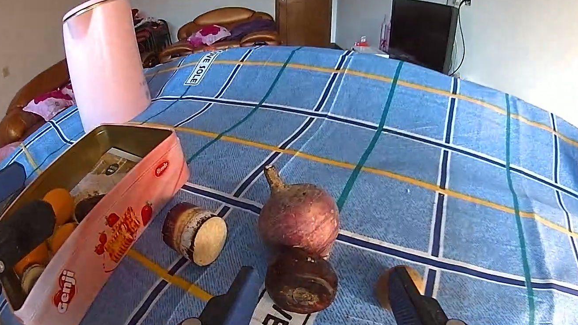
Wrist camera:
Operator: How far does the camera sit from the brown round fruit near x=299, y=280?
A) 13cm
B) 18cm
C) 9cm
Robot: A) 13cm
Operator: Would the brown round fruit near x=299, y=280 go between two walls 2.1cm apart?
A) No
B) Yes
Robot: A) No
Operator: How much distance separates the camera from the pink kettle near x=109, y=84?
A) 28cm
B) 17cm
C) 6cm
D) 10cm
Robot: A) 28cm
